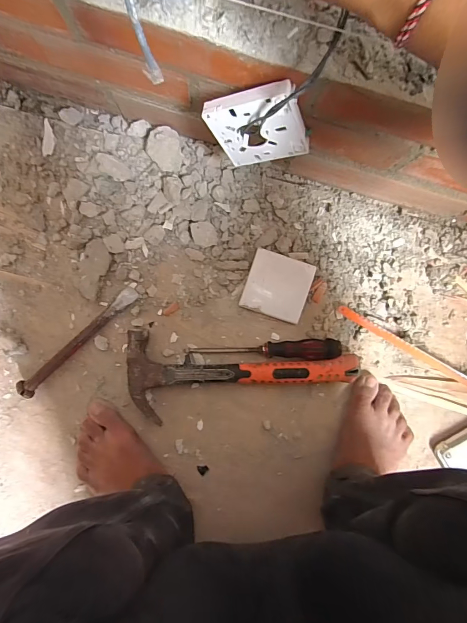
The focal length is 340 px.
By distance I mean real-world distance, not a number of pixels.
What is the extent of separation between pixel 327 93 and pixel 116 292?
0.345 meters

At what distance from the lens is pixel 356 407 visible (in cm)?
48.3

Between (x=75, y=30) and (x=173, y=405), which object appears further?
(x=173, y=405)

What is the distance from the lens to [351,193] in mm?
497

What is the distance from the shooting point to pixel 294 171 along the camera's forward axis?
1.548 ft

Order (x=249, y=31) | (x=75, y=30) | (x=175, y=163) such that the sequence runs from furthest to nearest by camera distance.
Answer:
(x=175, y=163) → (x=75, y=30) → (x=249, y=31)

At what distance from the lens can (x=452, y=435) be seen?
510mm

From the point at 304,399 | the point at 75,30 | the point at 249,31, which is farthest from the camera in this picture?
the point at 304,399

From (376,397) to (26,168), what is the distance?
1.908 ft

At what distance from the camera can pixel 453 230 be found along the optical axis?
49.5 cm

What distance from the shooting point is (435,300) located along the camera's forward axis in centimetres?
50.4

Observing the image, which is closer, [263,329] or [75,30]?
[75,30]

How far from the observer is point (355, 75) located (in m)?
0.282

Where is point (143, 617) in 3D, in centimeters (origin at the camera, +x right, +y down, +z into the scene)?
(-5.7, 19.1, 22.2)

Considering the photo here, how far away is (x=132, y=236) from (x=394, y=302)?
37.2 centimetres

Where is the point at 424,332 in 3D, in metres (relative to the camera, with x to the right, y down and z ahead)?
(0.266, 0.028, 0.503)

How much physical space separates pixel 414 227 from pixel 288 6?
0.336 m

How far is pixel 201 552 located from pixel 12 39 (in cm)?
56.7

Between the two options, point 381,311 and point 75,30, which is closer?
point 75,30

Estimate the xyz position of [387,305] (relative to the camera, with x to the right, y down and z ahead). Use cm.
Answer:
(21.1, -0.9, 49.2)

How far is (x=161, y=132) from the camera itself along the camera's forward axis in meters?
0.435

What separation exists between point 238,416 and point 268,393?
2.14 inches

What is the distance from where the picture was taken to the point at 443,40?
0.489 feet
